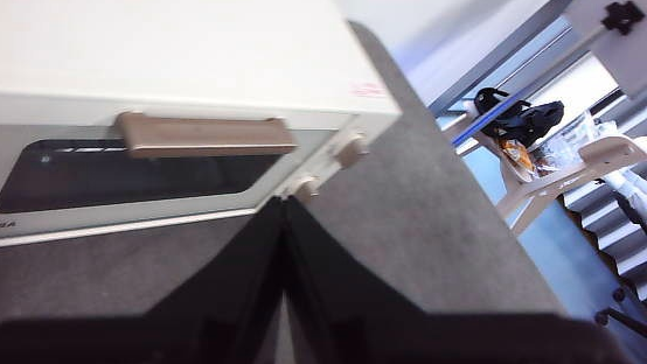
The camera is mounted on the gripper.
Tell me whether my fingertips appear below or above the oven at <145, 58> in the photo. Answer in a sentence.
In the photo, the fingertips are below the oven at <145, 58>.
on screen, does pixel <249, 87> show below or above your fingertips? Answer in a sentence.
In the picture, pixel <249, 87> is above the fingertips.
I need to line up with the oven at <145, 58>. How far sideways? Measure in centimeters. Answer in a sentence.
For the fingers to line up with the oven at <145, 58>, the hand should shift 8.5 cm left.
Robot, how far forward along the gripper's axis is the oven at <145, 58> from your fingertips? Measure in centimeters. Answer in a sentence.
Measured along the approach axis, the fingertips are short of the oven at <145, 58> by 20.9 cm.
